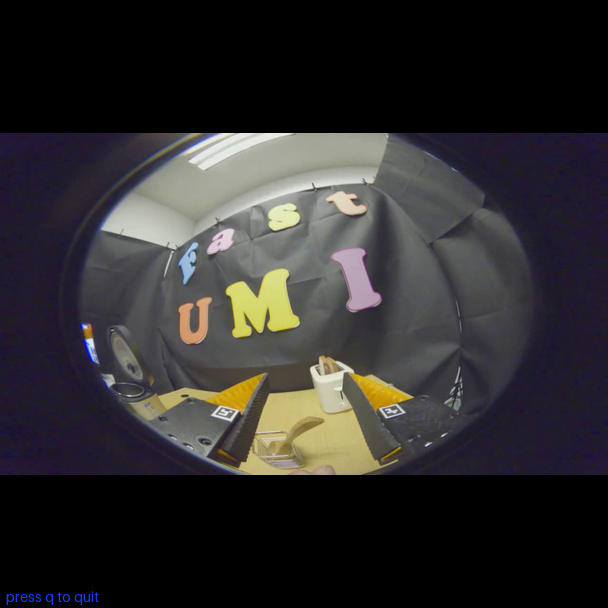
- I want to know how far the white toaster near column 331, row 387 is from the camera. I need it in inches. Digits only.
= 15.5
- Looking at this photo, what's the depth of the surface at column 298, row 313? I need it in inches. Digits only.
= 25.7
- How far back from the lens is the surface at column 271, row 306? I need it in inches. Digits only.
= 27.0
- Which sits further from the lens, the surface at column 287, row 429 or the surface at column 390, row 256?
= surface at column 390, row 256
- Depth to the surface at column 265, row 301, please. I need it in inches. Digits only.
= 27.5
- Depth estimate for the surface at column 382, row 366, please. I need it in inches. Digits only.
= 23.4
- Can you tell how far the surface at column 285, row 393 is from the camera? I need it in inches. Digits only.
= 25.7
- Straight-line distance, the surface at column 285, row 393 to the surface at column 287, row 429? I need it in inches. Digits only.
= 12.1
